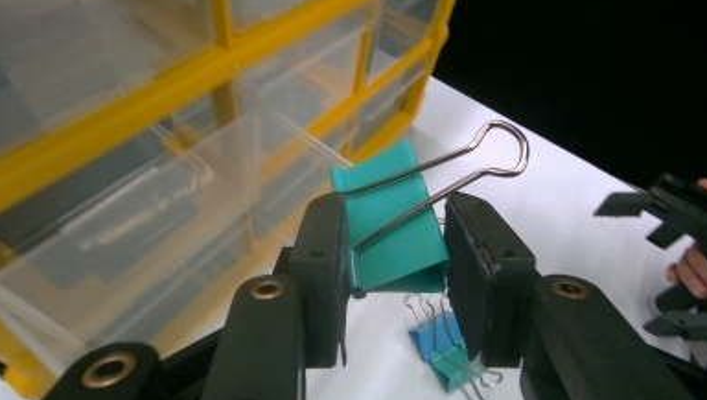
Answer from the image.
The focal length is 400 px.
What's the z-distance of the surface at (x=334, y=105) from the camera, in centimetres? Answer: 30.2 centimetres.
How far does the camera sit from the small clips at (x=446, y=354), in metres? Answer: 0.323 metres.
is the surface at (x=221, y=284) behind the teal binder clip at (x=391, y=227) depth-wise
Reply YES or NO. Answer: YES.
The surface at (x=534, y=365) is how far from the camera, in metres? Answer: 0.071 metres.
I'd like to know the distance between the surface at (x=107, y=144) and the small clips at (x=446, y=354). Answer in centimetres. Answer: 28.4 centimetres.
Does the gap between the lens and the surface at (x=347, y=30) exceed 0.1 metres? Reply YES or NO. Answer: YES.
